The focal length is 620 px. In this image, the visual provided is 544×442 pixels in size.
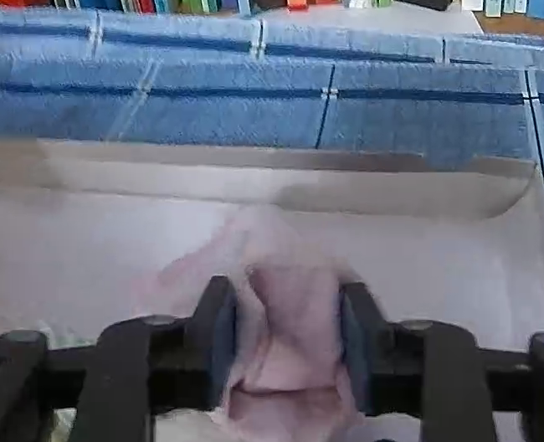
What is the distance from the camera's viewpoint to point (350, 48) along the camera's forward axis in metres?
0.347

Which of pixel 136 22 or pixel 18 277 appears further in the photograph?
pixel 136 22

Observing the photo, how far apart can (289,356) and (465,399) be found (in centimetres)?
6.5

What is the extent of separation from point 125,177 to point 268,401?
16.6cm

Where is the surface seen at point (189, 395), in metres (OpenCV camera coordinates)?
(-0.012, 0.027, 0.092)

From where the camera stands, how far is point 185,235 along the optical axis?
0.878 feet

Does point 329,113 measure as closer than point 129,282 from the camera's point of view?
No

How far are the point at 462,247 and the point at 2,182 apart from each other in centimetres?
22.2

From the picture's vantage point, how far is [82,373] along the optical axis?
3.28 inches

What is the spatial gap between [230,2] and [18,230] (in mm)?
214

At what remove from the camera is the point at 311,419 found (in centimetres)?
13.8

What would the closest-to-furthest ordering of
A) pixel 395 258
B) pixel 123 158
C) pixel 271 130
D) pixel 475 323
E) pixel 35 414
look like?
pixel 35 414 < pixel 475 323 < pixel 395 258 < pixel 123 158 < pixel 271 130

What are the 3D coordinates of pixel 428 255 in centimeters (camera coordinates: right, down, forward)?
(6.2, 1.5, 24.3)

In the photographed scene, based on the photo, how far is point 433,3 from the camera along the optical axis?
14.99 inches

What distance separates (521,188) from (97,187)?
0.616 ft

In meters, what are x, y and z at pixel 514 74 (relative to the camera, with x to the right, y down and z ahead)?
(0.134, -0.078, 0.320)

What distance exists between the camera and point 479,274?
23.4 cm

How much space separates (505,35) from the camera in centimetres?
34.3

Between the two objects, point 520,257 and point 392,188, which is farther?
point 392,188

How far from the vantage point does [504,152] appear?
0.933 ft

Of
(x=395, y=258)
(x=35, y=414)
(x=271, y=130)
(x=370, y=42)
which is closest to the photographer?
(x=35, y=414)

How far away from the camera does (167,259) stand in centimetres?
26.1

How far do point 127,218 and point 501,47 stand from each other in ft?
0.751
